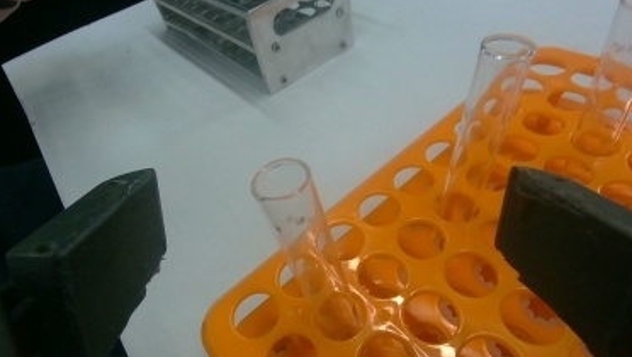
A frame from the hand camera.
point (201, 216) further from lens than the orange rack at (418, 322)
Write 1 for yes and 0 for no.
1

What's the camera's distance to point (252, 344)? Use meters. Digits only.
0.131

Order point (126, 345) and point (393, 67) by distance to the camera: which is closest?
point (126, 345)

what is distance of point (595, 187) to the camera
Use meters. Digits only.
0.152

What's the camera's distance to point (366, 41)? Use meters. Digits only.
0.360

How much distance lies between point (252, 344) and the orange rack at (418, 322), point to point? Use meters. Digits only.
0.060

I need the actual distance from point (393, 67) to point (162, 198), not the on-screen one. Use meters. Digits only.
0.217

